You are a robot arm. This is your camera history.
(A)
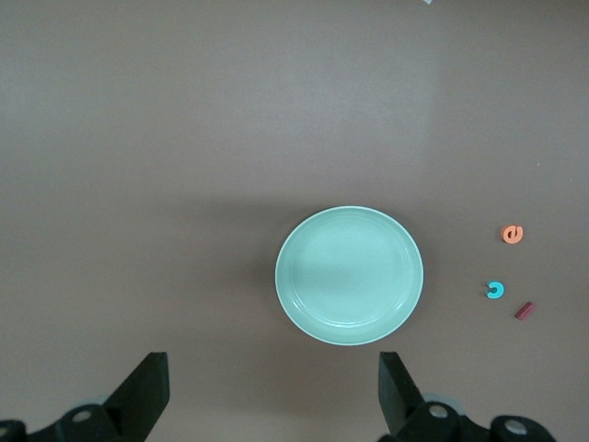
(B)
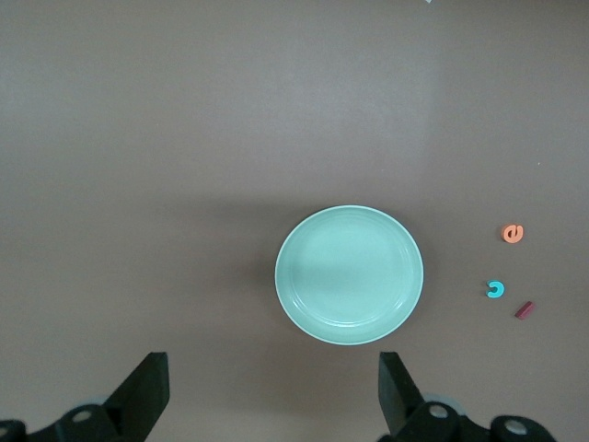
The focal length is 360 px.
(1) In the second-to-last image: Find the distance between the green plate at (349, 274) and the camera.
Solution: Close to 49.8 centimeters.
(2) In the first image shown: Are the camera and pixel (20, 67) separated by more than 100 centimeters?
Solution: No
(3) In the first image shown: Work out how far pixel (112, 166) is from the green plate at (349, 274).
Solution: Approximately 35.8 centimeters.
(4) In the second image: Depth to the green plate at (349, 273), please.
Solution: About 49.7 centimeters.
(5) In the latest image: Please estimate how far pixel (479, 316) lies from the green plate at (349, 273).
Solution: Straight line: 19.8 centimeters.
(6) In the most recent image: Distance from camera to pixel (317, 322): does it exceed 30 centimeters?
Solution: Yes
